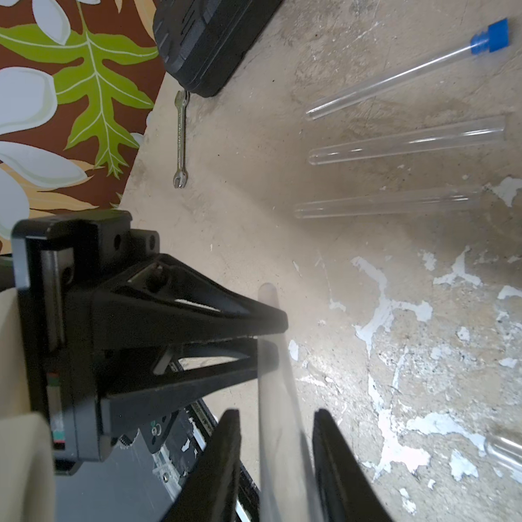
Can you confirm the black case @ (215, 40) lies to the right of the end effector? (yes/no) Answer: no
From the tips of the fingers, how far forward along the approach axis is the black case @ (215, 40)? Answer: ~13.6 inches
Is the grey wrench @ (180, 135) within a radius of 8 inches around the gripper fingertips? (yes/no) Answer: no
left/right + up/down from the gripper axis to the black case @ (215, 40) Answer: left by 2.8 inches, up by 5.9 inches
